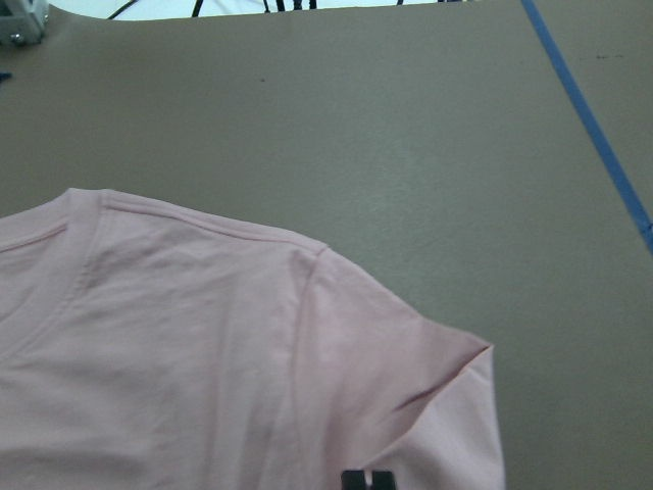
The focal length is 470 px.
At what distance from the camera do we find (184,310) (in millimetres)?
243

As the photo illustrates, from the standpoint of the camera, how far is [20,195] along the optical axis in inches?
11.09

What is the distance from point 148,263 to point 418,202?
157 millimetres

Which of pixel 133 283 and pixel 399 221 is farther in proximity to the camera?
pixel 399 221

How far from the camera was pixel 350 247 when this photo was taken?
0.866 feet

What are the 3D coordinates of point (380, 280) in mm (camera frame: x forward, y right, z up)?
(254, 28, -20)

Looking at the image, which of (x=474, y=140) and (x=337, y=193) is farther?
(x=474, y=140)

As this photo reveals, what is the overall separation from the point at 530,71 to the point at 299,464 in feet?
0.99

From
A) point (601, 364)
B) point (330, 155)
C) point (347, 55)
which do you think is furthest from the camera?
point (347, 55)

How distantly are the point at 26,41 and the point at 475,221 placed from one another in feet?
1.13

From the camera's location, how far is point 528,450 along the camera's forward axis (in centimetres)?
21.0

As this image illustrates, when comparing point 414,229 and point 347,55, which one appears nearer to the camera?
point 414,229

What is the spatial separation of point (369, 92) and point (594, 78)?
0.16m

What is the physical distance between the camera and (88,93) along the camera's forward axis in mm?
327

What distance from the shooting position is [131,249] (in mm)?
261

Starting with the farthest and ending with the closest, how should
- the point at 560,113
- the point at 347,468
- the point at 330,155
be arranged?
the point at 560,113
the point at 330,155
the point at 347,468

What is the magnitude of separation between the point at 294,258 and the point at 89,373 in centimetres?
11.5

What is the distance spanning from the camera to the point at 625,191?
0.28 meters

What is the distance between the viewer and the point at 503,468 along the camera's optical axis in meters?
0.21

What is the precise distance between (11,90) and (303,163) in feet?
0.71

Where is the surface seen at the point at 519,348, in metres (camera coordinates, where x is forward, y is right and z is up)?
(0.234, 0.095, -0.052)

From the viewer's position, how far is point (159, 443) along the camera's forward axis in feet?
0.69

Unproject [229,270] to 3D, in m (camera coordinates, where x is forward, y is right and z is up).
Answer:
(0.255, -0.053, -0.014)
